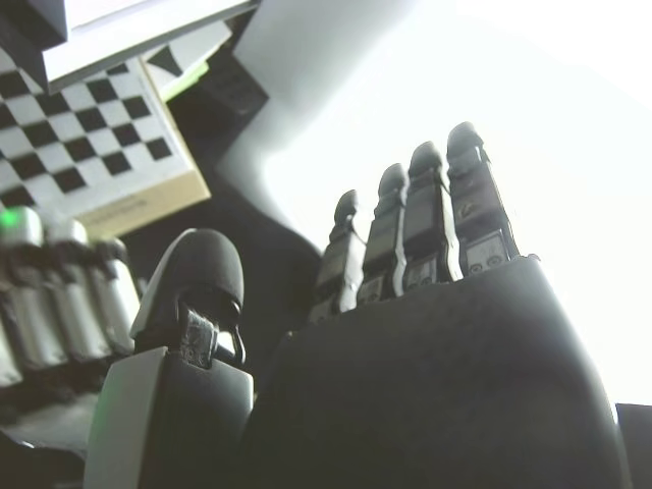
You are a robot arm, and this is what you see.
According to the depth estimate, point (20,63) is 6.3 inches from the camera.
